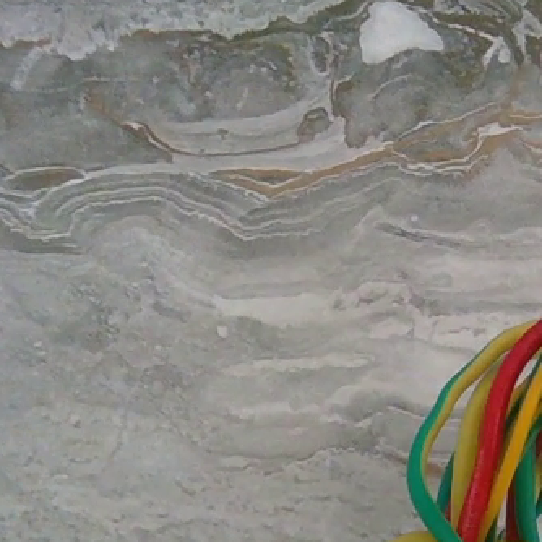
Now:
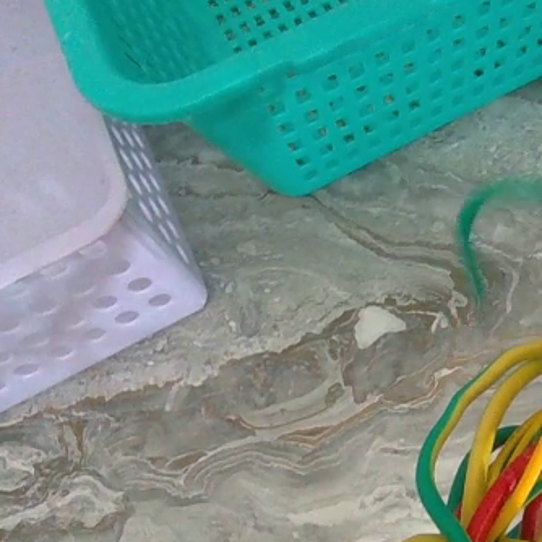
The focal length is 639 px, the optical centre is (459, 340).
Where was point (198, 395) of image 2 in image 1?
[76, 75]
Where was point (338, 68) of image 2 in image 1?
out of view
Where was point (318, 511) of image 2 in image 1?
[265, 302]
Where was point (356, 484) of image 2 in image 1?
[332, 271]
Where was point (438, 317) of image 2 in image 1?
[497, 44]
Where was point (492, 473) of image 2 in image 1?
moved
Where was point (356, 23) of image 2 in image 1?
out of view
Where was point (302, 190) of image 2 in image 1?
out of view
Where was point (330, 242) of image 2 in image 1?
out of view
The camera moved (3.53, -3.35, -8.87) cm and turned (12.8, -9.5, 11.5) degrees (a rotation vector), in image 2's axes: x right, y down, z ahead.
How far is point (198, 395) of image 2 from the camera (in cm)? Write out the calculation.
Match in image 1: (76, 75)
Lens distortion: too large to triangulate
Depth ≈ 26.7 cm
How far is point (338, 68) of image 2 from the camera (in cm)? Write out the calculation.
Match in image 1: out of view, so can't triangulate
Depth ≈ 22.1 cm
